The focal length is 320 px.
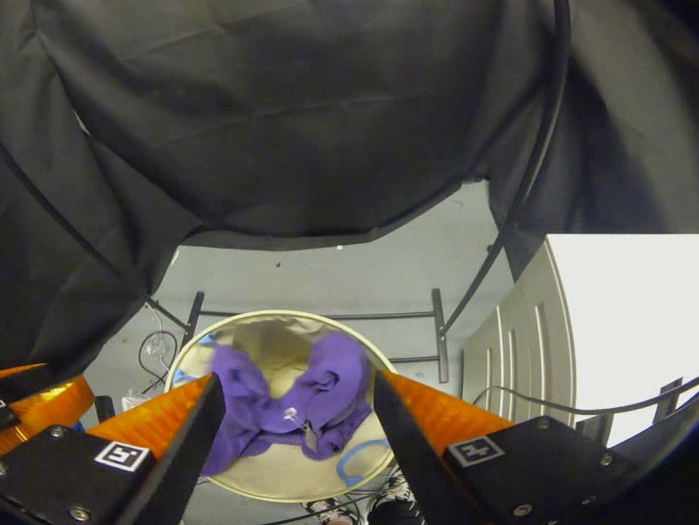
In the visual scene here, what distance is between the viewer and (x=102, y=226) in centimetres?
101.6

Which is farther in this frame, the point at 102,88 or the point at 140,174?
the point at 140,174

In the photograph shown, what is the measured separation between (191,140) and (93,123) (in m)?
0.421

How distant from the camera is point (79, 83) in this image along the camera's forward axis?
1.908ft

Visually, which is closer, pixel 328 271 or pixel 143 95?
pixel 143 95

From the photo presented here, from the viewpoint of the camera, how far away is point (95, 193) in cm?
94.5

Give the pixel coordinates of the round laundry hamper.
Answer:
[255,323]

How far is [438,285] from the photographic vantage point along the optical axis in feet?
4.176

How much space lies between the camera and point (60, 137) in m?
0.703

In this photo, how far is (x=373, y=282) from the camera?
130.8 cm

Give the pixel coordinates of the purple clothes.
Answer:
(294,406)

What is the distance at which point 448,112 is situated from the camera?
926mm

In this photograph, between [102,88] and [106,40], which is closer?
[106,40]

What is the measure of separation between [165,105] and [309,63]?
506 millimetres

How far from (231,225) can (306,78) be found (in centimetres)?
78.4

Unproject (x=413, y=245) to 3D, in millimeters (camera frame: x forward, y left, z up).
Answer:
(1405, -295, 84)

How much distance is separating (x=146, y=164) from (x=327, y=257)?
89.5cm

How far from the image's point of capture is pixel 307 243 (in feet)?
4.720

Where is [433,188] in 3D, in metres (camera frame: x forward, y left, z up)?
(1.240, -0.357, 0.337)
